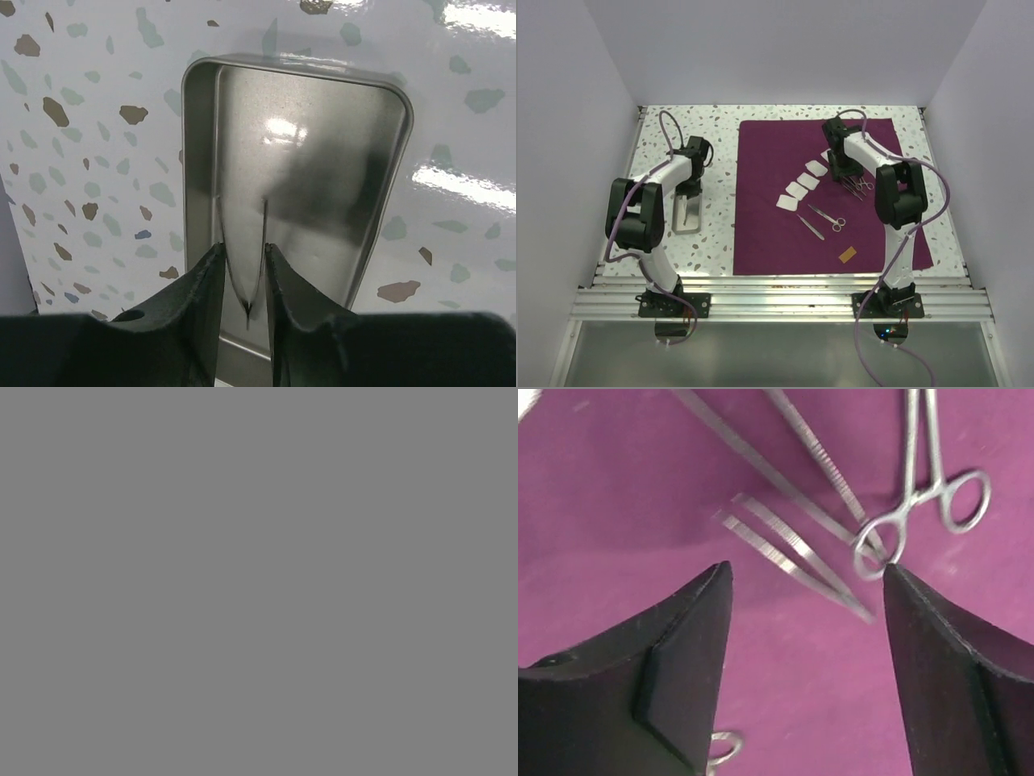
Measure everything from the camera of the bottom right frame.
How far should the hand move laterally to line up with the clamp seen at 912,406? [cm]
Right 3.6 centimetres.
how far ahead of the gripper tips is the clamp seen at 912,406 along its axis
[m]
0.050 metres.
